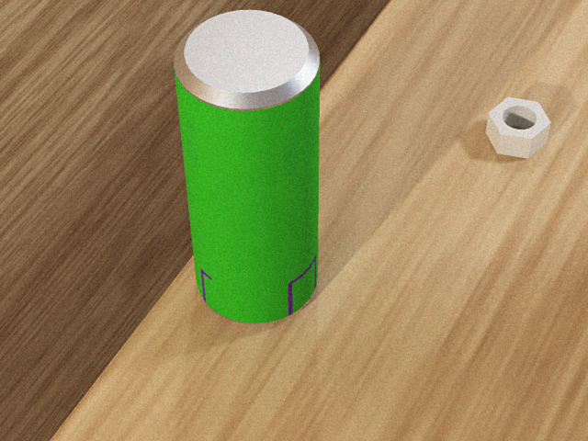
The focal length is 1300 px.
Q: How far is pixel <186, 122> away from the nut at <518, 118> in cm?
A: 21.2 centimetres.
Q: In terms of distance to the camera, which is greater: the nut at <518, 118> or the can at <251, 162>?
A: The nut.
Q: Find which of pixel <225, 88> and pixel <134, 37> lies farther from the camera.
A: Pixel <134, 37>.
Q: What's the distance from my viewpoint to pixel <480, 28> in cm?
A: 68.1 centimetres.
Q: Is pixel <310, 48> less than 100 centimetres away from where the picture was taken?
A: Yes.
